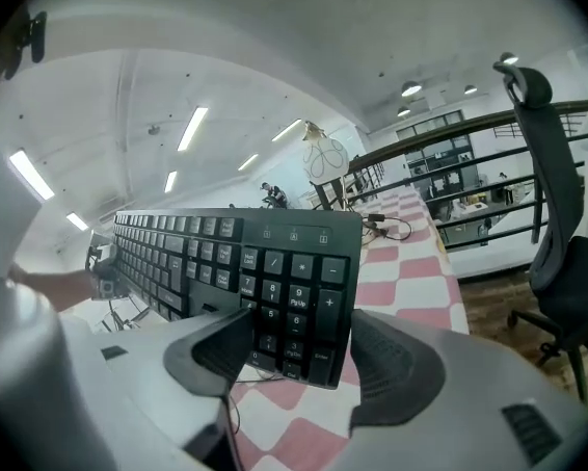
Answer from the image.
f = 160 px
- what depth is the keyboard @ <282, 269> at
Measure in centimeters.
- The camera is 10.2 cm from the keyboard @ <282, 269>.
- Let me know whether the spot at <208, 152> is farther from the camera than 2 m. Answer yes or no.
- yes
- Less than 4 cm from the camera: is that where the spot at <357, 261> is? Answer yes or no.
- no
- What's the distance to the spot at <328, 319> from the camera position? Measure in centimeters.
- Estimated at 9.3 cm.
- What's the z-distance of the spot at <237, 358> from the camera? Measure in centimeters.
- Looks like 8.3 cm.
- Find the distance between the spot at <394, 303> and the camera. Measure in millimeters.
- The depth is 232 mm.
